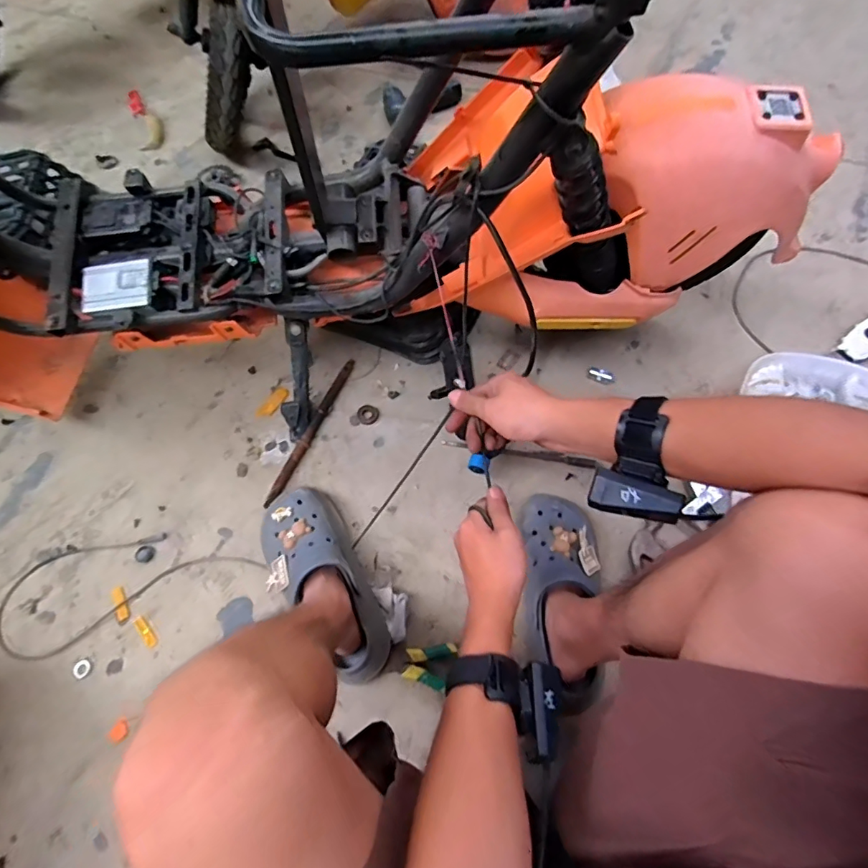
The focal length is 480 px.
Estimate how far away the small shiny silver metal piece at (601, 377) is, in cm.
82.3
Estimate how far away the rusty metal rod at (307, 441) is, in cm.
79.4
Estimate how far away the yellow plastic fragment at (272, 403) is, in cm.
83.0
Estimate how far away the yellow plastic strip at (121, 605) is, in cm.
68.7
